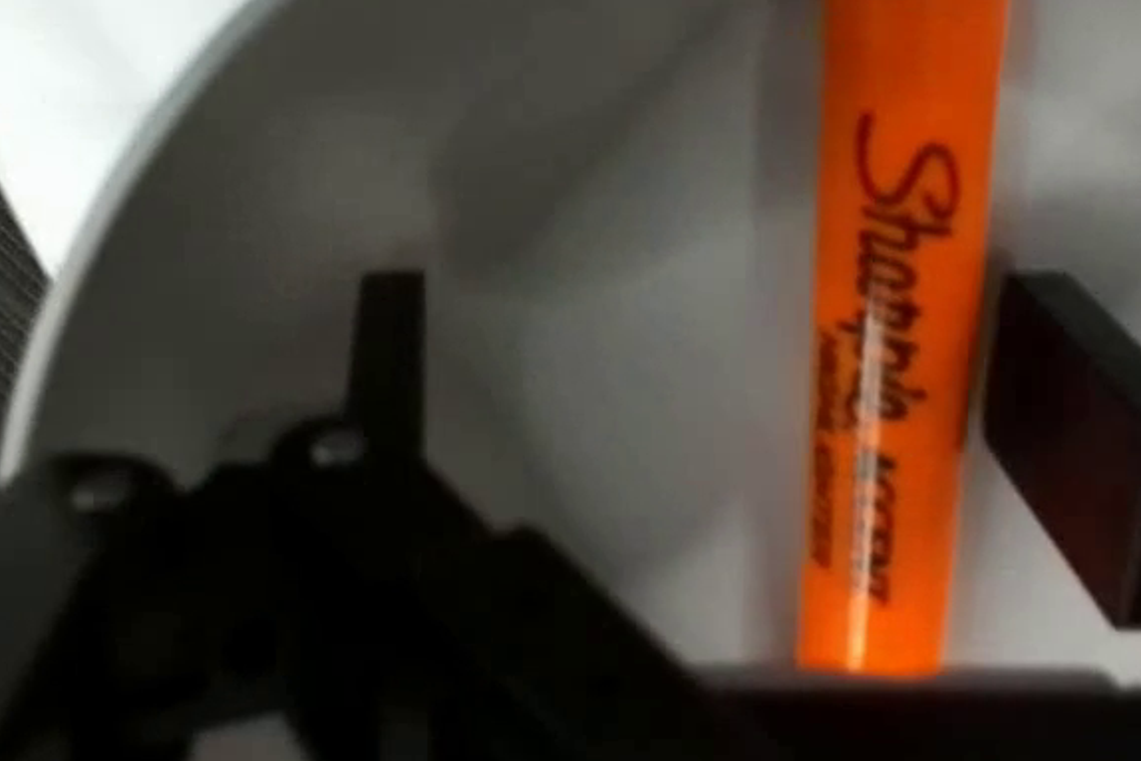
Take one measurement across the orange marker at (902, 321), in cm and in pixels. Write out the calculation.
Actual size: about 1.8 cm
Edges: (814, 317), (981, 326)
Apparent size = sqrt((981 - 814)^2 + (326 - 317)^2) = 167 px
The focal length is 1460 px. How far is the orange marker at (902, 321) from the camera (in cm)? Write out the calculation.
Depth = focal length * actual size / apparent size = 1460 * 1.8 / 167 = 15.7 cm
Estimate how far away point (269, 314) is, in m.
0.14
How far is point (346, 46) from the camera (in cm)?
11.5
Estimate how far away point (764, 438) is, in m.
0.18
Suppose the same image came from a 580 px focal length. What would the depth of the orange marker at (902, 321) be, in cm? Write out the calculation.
Depth = focal length * actual size / apparent size = 580 * 1.8 / 167 = 6.3 cm
